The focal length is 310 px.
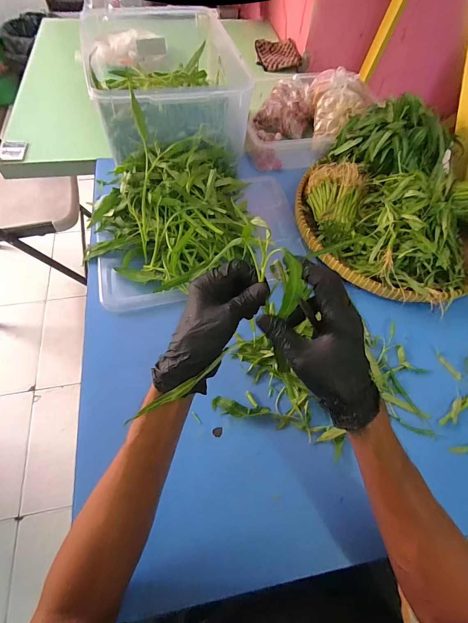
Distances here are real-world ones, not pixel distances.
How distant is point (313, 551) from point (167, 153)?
2.043ft

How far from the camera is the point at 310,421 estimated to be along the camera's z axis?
443 millimetres

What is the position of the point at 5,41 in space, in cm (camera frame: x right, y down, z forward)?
(-116.7, -138.6, 159.0)

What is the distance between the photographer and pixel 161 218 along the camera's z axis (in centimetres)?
51.7

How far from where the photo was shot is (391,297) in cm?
53.5

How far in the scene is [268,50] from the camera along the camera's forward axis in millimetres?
932

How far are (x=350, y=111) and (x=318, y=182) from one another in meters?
0.226

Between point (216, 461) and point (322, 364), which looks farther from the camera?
point (216, 461)

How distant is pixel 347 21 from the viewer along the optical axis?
855 millimetres

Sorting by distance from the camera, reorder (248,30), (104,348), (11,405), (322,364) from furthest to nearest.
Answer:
(248,30) → (11,405) → (104,348) → (322,364)

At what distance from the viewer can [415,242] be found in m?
0.528

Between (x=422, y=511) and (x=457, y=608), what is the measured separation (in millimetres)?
84

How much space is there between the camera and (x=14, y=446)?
3.427 feet

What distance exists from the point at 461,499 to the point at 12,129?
1107 millimetres

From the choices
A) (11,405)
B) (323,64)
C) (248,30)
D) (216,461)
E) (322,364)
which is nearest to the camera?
(322,364)

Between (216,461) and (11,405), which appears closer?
(216,461)

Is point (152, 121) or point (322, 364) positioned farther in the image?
point (152, 121)

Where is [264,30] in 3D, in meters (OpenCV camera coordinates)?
(0.120, -1.104, 1.217)

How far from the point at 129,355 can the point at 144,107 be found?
462mm

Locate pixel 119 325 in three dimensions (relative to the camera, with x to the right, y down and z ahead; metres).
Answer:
(-0.186, 0.023, 0.503)

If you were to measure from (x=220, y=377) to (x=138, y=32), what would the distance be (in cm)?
98.1

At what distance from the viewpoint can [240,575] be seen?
0.352m

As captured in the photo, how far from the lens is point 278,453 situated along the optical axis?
0.427m
